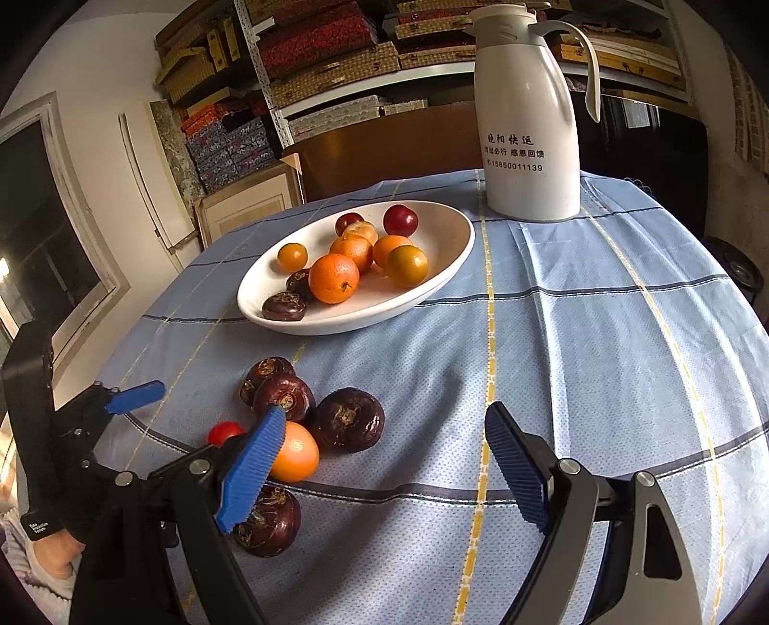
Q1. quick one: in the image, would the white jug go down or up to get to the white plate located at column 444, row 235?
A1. Down.

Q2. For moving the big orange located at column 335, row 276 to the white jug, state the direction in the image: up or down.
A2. Up.

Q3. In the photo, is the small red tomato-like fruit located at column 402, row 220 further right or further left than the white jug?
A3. Left.

